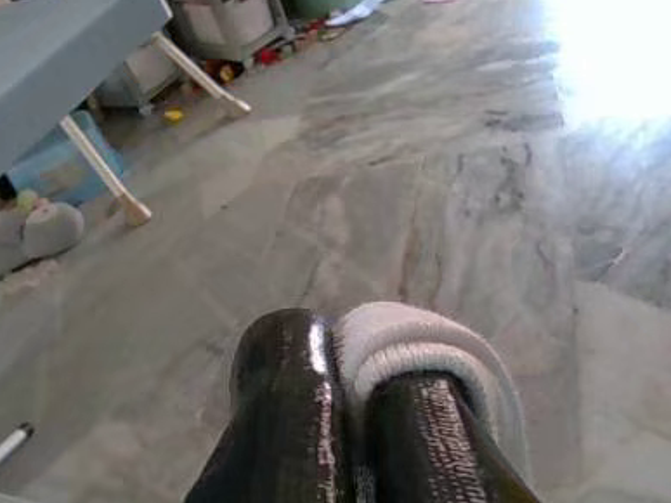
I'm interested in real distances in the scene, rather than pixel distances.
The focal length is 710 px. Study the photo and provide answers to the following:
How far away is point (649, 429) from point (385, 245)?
622 millimetres

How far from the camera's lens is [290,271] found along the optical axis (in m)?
1.439

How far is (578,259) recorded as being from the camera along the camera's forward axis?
124.8 cm

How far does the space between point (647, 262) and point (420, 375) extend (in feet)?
4.050

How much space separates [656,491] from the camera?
0.889 m

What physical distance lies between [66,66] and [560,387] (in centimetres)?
81.6

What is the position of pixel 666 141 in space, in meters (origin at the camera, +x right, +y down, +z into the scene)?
(0.653, -0.215, 1.448)

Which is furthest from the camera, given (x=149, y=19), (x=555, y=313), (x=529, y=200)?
(x=529, y=200)

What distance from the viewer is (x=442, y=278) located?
51.28 inches

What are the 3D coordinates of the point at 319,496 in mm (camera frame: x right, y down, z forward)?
(-1, 21, 59)

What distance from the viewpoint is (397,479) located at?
0.064m

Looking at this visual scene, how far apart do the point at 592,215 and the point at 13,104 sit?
1.093 metres

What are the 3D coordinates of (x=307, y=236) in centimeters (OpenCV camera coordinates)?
(-6.2, -3.0, 152.3)

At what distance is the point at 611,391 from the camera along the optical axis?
1.017 metres

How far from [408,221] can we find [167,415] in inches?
24.43

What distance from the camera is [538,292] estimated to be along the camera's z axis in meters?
1.212

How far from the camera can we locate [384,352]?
0.259 feet

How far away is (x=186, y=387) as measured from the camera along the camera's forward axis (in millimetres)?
1252

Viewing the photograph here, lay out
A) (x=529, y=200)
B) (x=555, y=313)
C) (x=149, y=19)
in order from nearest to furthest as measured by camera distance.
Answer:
(x=149, y=19) < (x=555, y=313) < (x=529, y=200)

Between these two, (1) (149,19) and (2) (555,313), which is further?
(2) (555,313)

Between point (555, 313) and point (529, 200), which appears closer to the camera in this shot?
point (555, 313)

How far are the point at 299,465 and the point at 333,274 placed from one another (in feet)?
4.385
